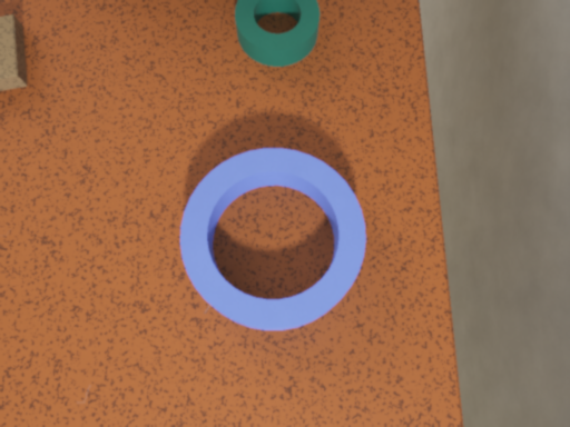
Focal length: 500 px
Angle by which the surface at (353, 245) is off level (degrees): 0
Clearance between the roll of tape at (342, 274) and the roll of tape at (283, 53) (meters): 0.072
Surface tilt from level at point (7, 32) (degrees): 1
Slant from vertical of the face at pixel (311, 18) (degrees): 90
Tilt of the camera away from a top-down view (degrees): 16
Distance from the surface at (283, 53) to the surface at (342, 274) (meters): 0.153
